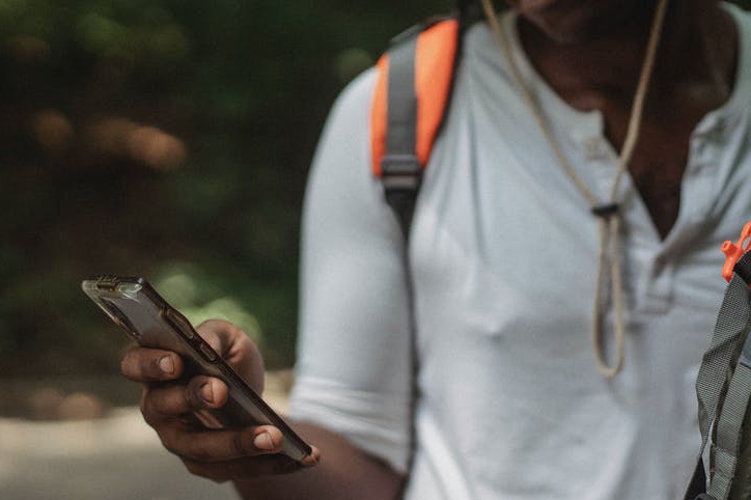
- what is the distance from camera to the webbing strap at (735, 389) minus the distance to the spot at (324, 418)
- About -0.42 meters.
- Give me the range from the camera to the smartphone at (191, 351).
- About 1.17 meters.
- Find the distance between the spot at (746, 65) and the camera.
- About 1.47 meters.
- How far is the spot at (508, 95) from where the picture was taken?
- About 1.45 meters.
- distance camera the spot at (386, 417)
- About 1.47 meters.
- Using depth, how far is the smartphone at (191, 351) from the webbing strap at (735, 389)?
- About 0.36 meters.
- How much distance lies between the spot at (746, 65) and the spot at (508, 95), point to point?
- About 0.20 meters.
